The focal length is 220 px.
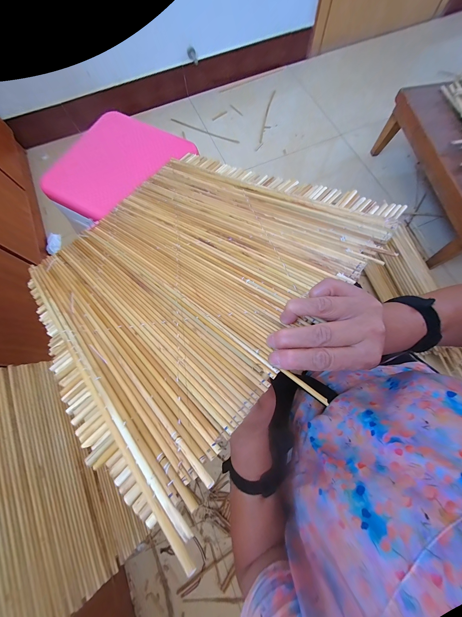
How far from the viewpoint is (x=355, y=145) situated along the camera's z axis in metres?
1.05

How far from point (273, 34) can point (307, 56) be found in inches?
7.92

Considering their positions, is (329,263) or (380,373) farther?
(380,373)

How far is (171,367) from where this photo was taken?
206 millimetres

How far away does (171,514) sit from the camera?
13.8 cm

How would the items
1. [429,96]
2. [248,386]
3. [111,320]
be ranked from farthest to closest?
1. [429,96]
2. [111,320]
3. [248,386]

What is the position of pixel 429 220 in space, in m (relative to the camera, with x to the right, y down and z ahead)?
(0.909, -0.397, 0.982)

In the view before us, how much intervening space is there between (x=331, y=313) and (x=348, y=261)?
85mm

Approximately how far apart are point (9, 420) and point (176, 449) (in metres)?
0.48

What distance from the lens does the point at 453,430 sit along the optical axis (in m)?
0.19

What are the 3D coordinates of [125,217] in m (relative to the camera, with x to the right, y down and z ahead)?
(-0.190, -0.161, 0.407)

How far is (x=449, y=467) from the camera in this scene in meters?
0.17

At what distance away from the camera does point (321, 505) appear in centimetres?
22.5

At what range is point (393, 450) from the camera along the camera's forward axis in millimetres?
209

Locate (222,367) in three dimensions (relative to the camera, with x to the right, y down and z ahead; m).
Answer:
(-0.008, 0.054, 0.192)

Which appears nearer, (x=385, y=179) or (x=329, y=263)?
(x=329, y=263)

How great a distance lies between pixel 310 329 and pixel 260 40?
5.715 feet

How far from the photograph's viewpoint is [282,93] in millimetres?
1146

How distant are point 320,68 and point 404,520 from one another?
180.7cm

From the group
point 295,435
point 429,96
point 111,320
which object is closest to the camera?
point 111,320

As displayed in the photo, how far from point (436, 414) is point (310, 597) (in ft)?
0.70

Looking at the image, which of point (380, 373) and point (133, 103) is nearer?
point (380, 373)

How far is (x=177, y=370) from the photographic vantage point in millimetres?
203
